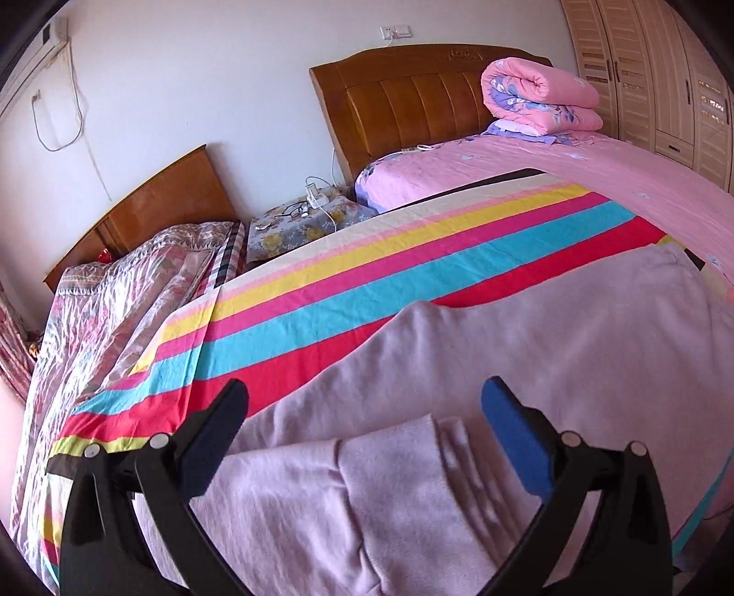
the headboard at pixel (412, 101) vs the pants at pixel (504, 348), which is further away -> headboard
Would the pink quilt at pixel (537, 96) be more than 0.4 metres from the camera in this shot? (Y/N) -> Y.
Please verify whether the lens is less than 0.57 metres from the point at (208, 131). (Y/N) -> N.
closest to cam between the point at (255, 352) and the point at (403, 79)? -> point at (255, 352)
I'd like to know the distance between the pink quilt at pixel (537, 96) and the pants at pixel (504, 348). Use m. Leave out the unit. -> 1.367
